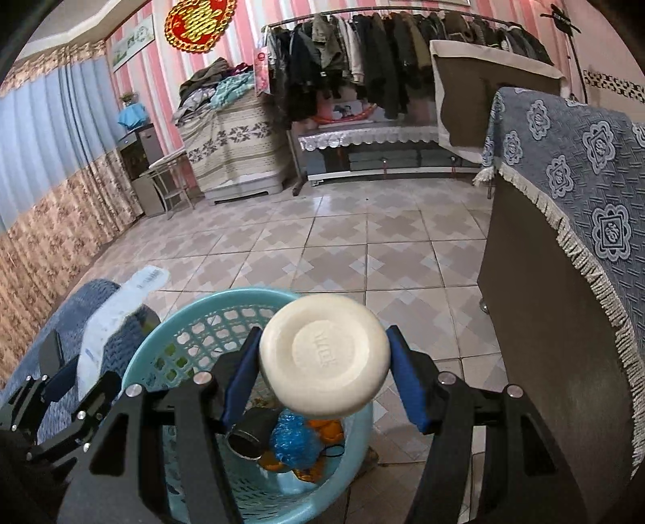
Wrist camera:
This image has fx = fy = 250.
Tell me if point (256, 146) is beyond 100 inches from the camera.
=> no
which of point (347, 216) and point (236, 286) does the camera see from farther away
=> point (347, 216)
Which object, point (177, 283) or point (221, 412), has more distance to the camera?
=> point (177, 283)
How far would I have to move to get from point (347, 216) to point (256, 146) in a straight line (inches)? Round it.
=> 35 inches
